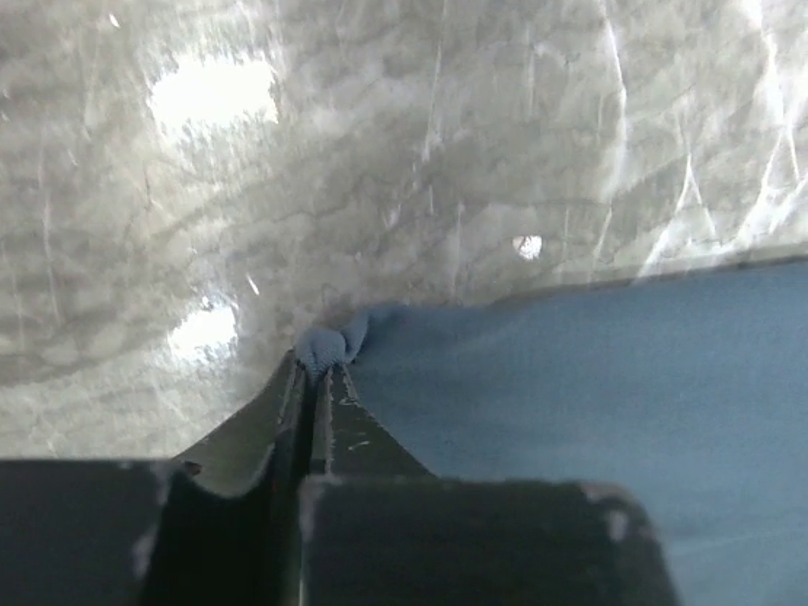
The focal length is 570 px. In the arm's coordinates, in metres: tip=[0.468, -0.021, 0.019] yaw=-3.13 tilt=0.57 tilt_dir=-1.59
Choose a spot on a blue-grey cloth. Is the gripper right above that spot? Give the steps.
Blue-grey cloth: pixel (664, 389)
Spot straight below the gripper: (317, 359)
Gap right in the image ≈ 0.096 m
Gap up in the image ≈ -0.008 m
Image right, in the arm's axes = (cos(yaw), sin(yaw)) = (cos(-3.13), sin(-3.13)) = (-1.000, -0.012)
Image up, in the arm's axes = (-sin(yaw), cos(yaw)) = (0.012, -1.000)
Move = gap right × image right + gap up × image up = 0.096 × (-1.000, -0.012) + (-0.008) × (0.012, -1.000) = (-0.096, 0.007) m
New position = tip + move = (0.468, -0.021) + (-0.096, 0.007) = (0.372, -0.014) m
Length of the move = √((-0.096)² + 0.007²) = 0.096 m
Lined up (within 0.02 m)? 0.096 ≥ 0.02, so no
